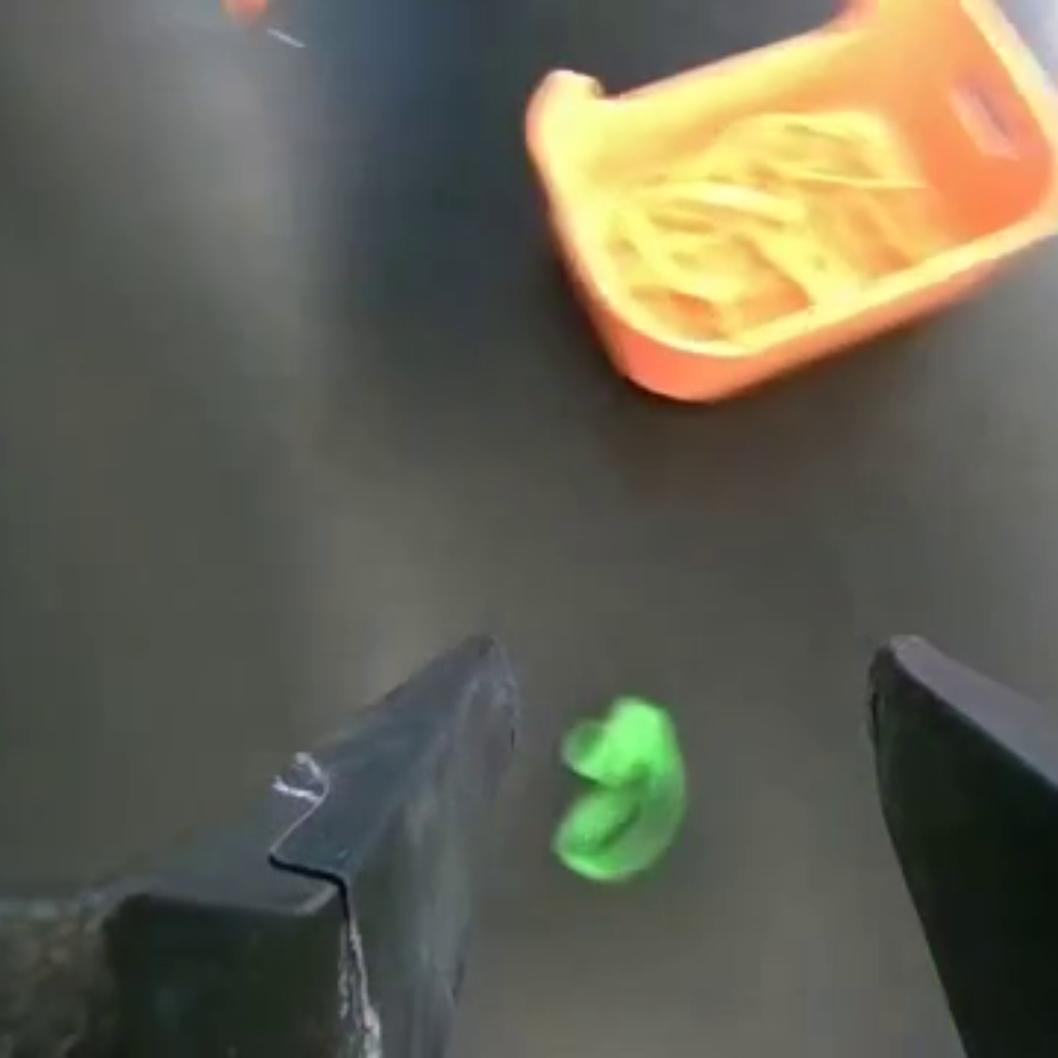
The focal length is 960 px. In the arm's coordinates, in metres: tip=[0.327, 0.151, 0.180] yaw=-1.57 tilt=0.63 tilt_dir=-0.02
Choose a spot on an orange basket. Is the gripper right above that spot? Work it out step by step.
Orange basket: pixel (918, 60)
Spot straight below the gripper: (637, 759)
Error right in the picture ~ 0.100 m
Error up in the picture ~ 0.240 m
Picture right, in the arm's axes = (cos(yaw), sin(yaw)) = (cos(-1.57), sin(-1.57)) = (0.001, -1.000)
Picture up, in the arm's axes = (-sin(yaw), cos(yaw)) = (1.000, 0.001)
Move = error right * picture right + error up * picture up = 0.100 * (0.001, -1.000) + 0.240 * (1.000, 0.001) = (0.240, -0.100) m
Target = tip + move = (0.327, 0.151) + (0.240, -0.100) = (0.567, 0.051) m
Length of the move = sqrt(0.240**2 + (-0.100)**2) = 0.260 m
Lined up (within 0.02 m)? 0.260 >= 0.02, so no
